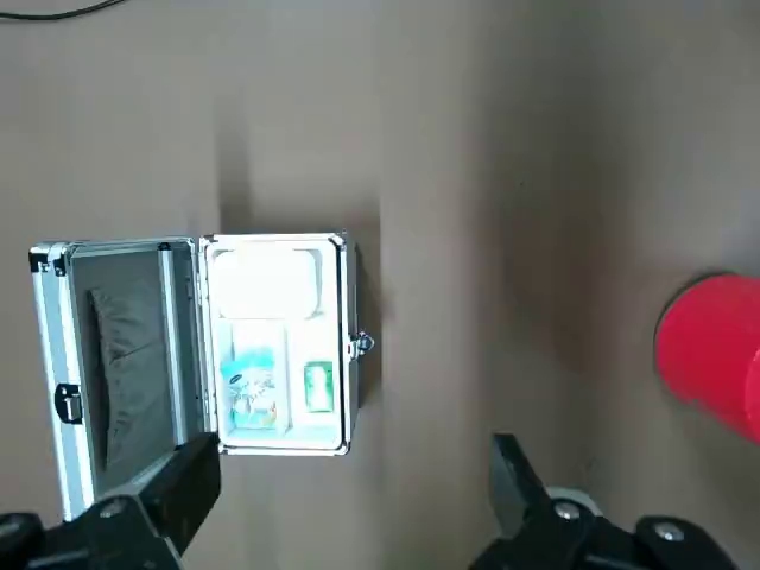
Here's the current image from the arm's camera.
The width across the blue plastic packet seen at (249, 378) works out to 5.4 centimetres.
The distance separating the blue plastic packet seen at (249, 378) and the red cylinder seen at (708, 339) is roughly 52.6 centimetres.
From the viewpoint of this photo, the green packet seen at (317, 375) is 53.5 centimetres away.
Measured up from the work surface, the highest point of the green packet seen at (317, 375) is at 10.1 centimetres.
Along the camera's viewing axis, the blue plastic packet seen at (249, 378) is 54.2 centimetres out.
